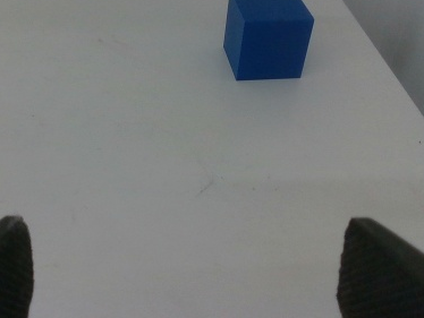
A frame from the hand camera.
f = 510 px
How much further along its pointing direction must the tool tip go to reach the level of the blue cube located at [266, 33]? No need to be exact.
Answer: 26 centimeters
sideways + vertical offset from gripper axis to the blue cube located at [266, 33]
No need to be exact.
Answer: 7 centimeters to the right, 0 centimeters up
